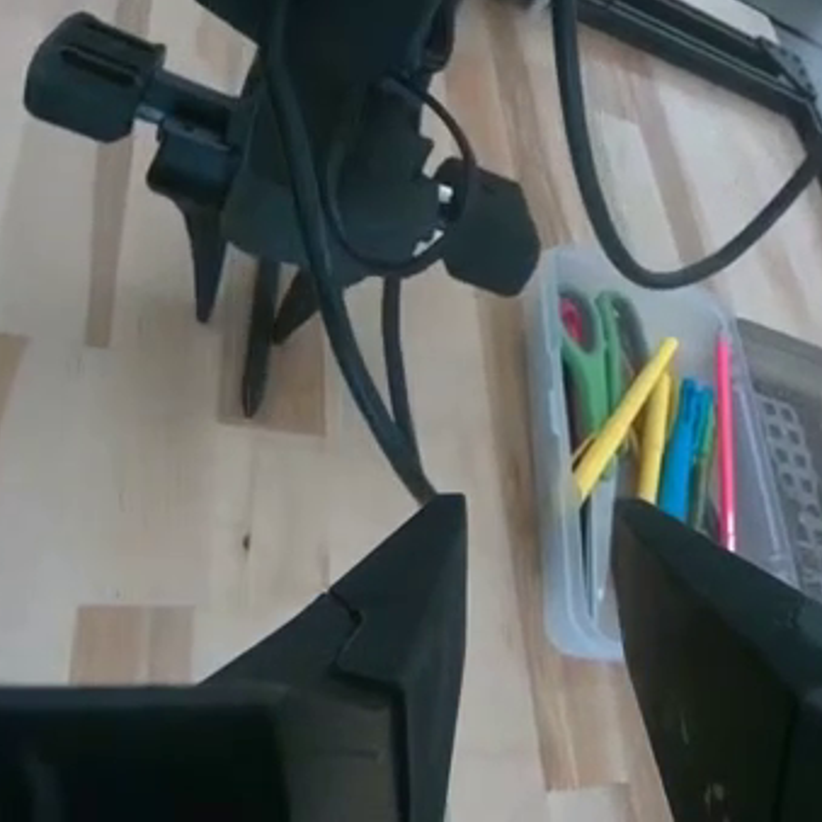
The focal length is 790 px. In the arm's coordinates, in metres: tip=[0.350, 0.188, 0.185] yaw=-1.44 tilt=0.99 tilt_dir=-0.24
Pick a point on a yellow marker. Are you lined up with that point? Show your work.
Yellow marker: pixel (597, 457)
Where the gripper would land if lowered vertically: (202, 716)
Error right in the picture ~ 0.155 m
Error up in the picture ~ 0.123 m
Picture right, in the arm's axes = (cos(yaw), sin(yaw)) = (cos(-1.44), sin(-1.44)) = (0.130, -0.991)
Picture up, in the arm's axes = (-sin(yaw), cos(yaw)) = (0.991, 0.130)
Move = error right * picture right + error up * picture up = 0.155 * (0.130, -0.991) + 0.123 * (0.991, 0.130) = (0.142, -0.138) m
Goal = tip + move = (0.350, 0.188) + (0.142, -0.138) = (0.492, 0.050) m
Length of the move = sqrt(0.142**2 + (-0.138)**2) = 0.198 m
Lined up (within 0.02 m)? 0.198 >= 0.02, so no
